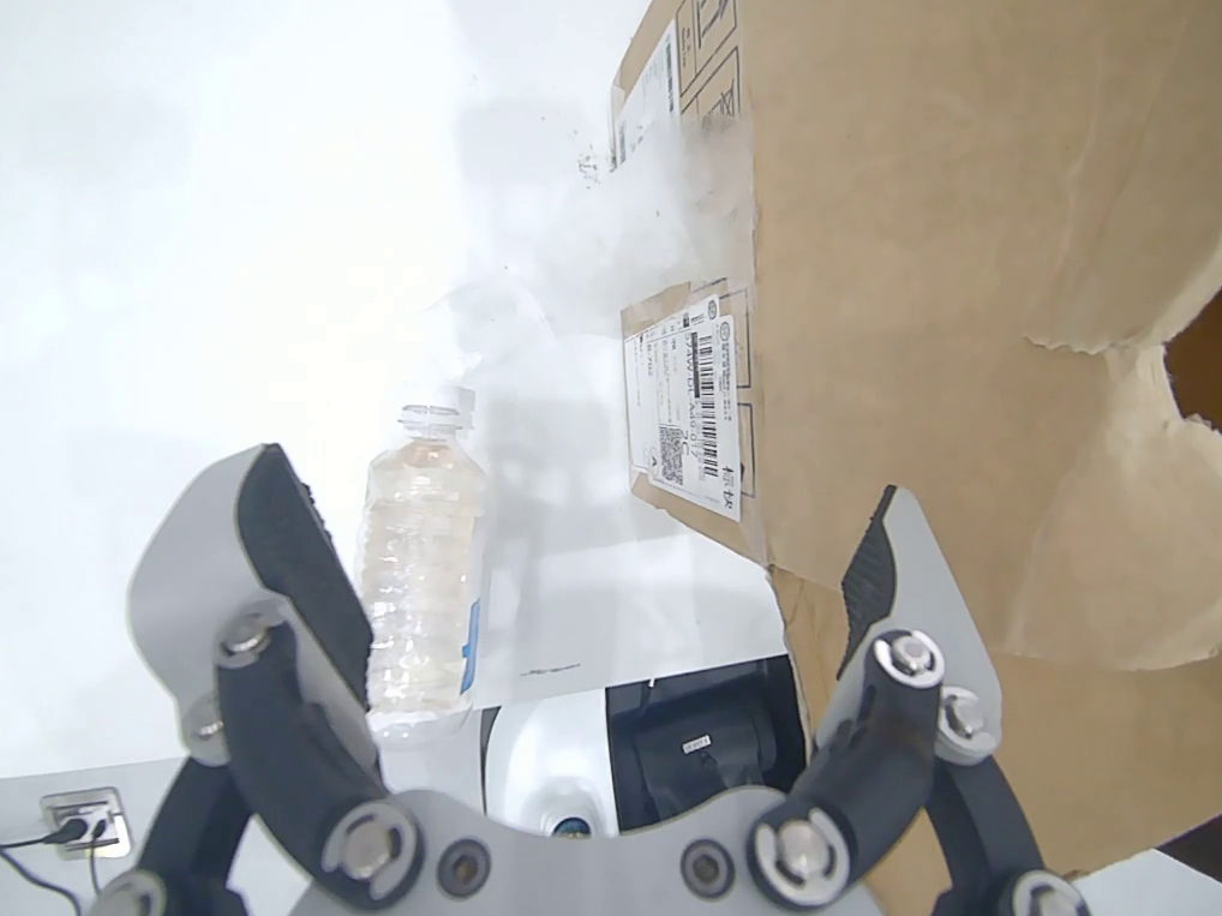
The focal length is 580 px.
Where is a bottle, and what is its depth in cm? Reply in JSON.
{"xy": [419, 566], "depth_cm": 29.2}
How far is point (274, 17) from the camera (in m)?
0.272
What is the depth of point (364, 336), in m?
0.304
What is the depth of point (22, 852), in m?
0.848
